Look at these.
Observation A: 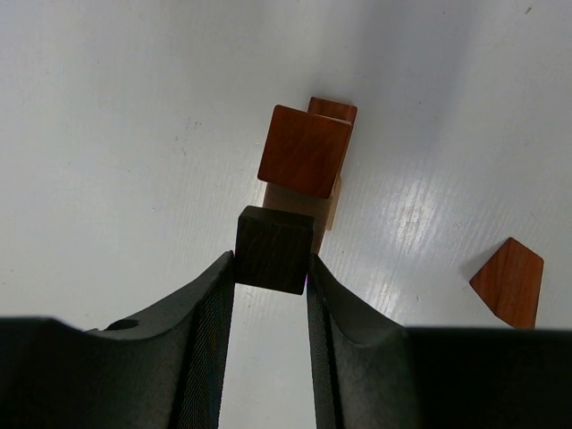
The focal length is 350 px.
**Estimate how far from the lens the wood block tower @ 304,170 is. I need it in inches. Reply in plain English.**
About 5.4 inches.

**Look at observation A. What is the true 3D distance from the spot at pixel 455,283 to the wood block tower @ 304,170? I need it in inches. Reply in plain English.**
approx 6.8 inches

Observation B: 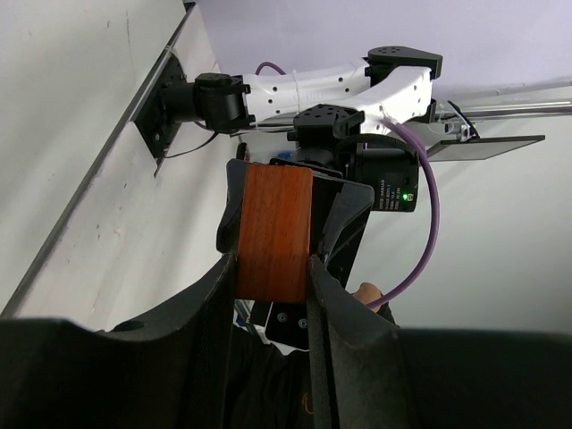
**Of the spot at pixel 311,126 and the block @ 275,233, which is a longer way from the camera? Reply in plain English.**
The spot at pixel 311,126 is deeper.

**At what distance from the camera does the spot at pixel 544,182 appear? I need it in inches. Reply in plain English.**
I'd estimate 43.5 inches.

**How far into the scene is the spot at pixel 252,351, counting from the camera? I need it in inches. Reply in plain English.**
42.4 inches or so.

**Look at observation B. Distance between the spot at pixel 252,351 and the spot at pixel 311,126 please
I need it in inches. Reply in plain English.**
I'd say 35.6 inches.

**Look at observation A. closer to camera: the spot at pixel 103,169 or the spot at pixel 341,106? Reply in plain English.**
The spot at pixel 341,106 is nearer the lens.

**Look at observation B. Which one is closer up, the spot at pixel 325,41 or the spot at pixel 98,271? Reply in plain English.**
Looks like the spot at pixel 98,271.

